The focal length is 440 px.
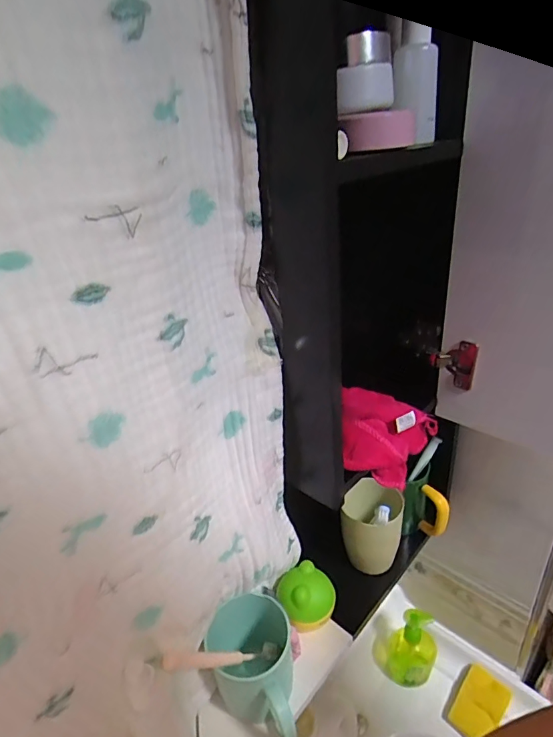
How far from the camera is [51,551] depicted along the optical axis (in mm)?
288

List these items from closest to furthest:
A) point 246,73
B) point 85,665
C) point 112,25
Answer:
point 112,25, point 246,73, point 85,665

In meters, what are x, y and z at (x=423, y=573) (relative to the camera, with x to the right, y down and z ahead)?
(0.267, 0.373, 0.797)

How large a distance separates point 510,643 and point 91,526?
2.460ft

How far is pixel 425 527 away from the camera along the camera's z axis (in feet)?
1.994

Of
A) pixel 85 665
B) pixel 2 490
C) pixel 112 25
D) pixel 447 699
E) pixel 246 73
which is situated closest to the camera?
pixel 112 25

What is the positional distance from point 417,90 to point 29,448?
1.336 ft

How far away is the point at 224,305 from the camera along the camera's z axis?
0.354 meters

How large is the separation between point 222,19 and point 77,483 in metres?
0.305

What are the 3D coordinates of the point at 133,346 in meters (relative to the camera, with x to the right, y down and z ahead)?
(-0.094, -0.014, 0.287)

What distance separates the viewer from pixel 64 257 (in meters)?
0.238

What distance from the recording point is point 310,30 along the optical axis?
26.9cm

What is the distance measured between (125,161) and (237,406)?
0.208m

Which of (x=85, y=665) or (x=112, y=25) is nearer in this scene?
(x=112, y=25)

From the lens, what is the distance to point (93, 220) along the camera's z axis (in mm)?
243

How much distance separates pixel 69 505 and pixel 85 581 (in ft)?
0.218

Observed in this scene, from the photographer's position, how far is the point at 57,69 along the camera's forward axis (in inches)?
8.31

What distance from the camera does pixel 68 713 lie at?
1.091 feet

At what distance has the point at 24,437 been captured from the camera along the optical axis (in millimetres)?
252

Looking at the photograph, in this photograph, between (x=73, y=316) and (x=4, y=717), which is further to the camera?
(x=4, y=717)

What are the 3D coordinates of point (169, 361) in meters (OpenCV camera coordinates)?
(-0.076, -0.005, 0.311)

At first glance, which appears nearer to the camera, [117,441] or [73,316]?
[73,316]

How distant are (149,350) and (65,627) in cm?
20.4
